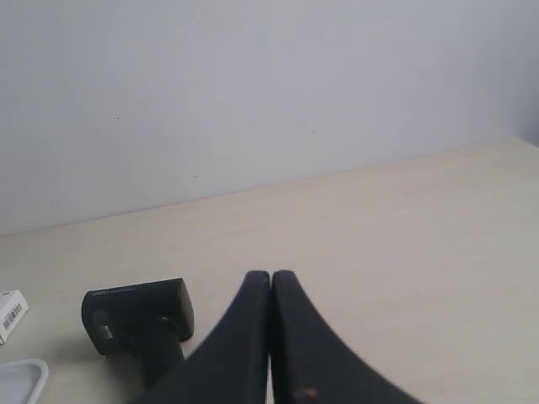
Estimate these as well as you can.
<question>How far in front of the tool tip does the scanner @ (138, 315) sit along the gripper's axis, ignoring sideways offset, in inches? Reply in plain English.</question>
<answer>Depth-wise, along the approach, the scanner @ (138, 315) lies in front of the fingers by 8.9 in.</answer>
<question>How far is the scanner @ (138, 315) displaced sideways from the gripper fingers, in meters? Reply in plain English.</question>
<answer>The left/right displacement of the scanner @ (138, 315) relative to the tool tip is 0.121 m to the left.</answer>
